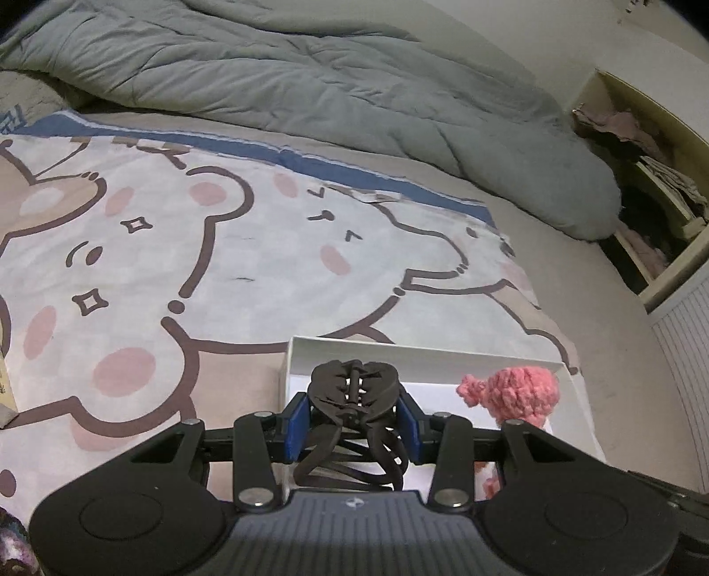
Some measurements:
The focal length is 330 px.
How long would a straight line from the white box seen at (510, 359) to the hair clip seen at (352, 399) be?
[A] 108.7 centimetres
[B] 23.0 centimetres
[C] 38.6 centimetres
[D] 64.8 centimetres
B
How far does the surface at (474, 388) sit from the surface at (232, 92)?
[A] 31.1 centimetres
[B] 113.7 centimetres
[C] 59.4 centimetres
C
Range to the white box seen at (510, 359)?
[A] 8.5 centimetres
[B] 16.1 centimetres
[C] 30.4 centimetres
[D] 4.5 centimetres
C
